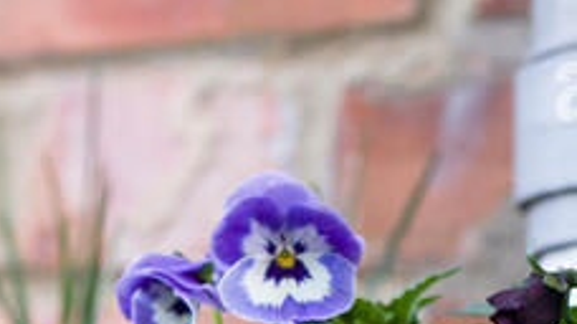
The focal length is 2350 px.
<question>Grasp planning: width of the purple pansy flower seen at x=284, y=254 in m? Digits only.</question>
<answer>0.046</answer>
<question>Looking at this picture, how long is the pansy petal seen at x=289, y=292 in m? Digits only.</question>
<answer>0.043</answer>
<question>Tell me the distance from the viewpoint to the purple pansy flower seen at x=284, y=254. Use m. Digits only.</question>
<answer>0.771</answer>
